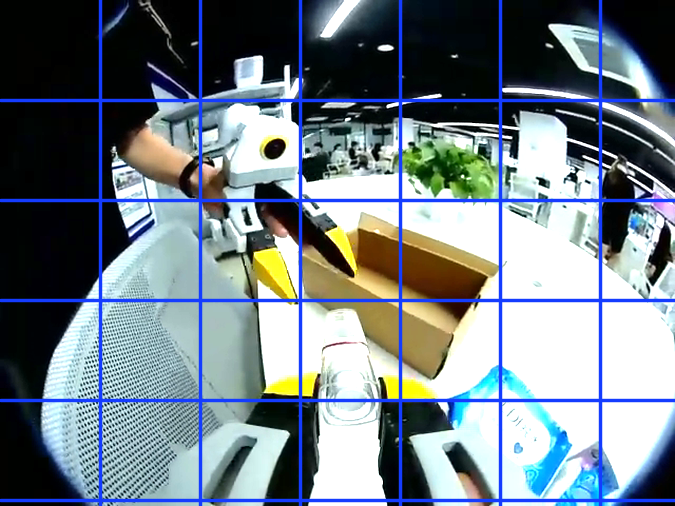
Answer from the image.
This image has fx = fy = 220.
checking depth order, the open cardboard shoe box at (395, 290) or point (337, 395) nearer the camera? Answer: Point (337, 395)
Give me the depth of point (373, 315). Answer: 29.4 centimetres
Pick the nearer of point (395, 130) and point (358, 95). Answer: Point (358, 95)
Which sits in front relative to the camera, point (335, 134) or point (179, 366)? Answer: Point (179, 366)
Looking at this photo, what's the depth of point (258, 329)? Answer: 36.6 centimetres
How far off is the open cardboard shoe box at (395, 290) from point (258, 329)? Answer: 26.6 centimetres
